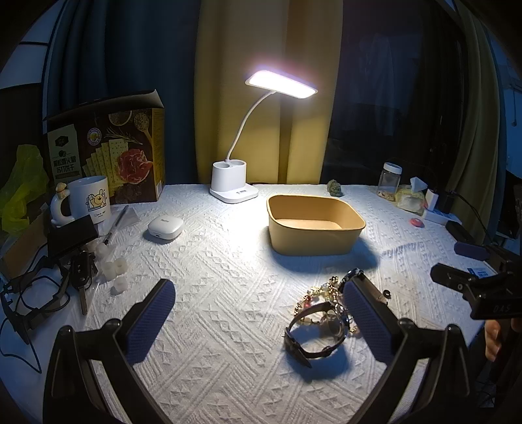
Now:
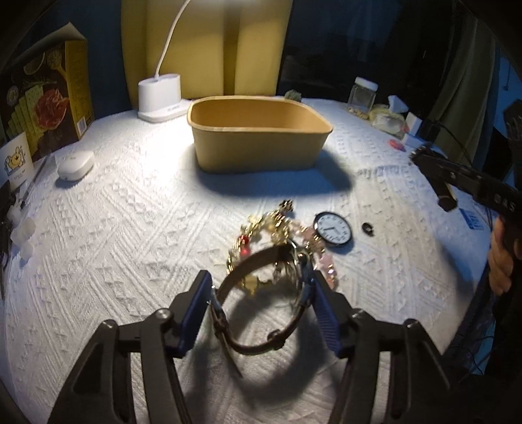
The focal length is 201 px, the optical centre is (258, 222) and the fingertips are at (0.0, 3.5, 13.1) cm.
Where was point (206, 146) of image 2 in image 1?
[280, 236]
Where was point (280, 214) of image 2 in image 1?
[331, 286]
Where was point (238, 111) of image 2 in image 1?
[298, 205]
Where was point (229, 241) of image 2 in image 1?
[298, 300]
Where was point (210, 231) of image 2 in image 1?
[286, 294]
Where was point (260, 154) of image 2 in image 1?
[317, 244]
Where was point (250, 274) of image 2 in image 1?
[307, 316]
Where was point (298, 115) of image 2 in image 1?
[340, 209]
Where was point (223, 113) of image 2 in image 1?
[288, 207]
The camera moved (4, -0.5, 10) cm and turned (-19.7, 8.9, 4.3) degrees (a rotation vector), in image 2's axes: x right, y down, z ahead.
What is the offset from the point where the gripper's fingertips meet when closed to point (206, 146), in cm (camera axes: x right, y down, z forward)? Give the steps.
Same point in image 1: (280, 236)
Lens distortion: too large to triangulate
Depth by eye: about 18.3 cm
Right of the camera: about -5.2 cm
Down from the camera: about -7.5 cm
From the fingertips = (right, down, depth) - fingertips = (-5.2, -7.5, 18.3) - (0.0, 3.5, 13.1) = (-5.2, -11.0, 5.2) cm
Between the fingers? no
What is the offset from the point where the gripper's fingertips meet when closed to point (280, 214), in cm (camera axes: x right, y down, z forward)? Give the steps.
Same point in image 1: (331, 286)
Lens distortion: too large to triangulate
Depth by eye: about 17.4 cm
Right of the camera = (x - centre x) * depth / focal length = (280 - 258) * 17.4 / 201 = 1.9 cm
Down from the camera = (y - centre y) * depth / focal length = (214 - 222) * 17.4 / 201 = -0.7 cm
From the fingertips = (right, down, depth) - fingertips = (1.9, -0.7, 17.4) - (0.0, 3.5, 13.1) = (1.9, -4.2, 4.3) cm
Between the fingers? no
